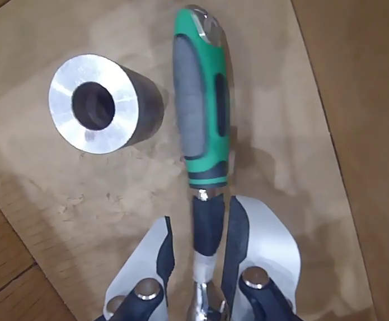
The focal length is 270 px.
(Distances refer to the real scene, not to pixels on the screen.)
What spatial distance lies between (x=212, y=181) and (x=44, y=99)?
121 mm

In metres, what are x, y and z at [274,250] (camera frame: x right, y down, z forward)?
(0.028, 0.032, 0.090)

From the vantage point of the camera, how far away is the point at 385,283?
142mm

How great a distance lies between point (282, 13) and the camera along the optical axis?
0.507 ft

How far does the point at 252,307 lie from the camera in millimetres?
75

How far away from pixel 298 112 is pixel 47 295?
21.2cm

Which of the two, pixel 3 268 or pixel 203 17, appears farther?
pixel 3 268

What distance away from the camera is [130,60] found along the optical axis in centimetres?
16.8

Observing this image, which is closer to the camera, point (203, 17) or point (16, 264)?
point (203, 17)

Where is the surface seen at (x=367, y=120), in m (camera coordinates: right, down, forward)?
(0.070, -0.016, 0.110)

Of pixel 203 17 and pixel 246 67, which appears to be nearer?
pixel 203 17

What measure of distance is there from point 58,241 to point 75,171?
0.054 metres

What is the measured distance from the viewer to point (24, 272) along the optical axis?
182mm

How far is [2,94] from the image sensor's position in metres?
0.179

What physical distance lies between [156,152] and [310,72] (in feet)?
0.337

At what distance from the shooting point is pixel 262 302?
0.073m

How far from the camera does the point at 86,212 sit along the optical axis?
18.7 cm
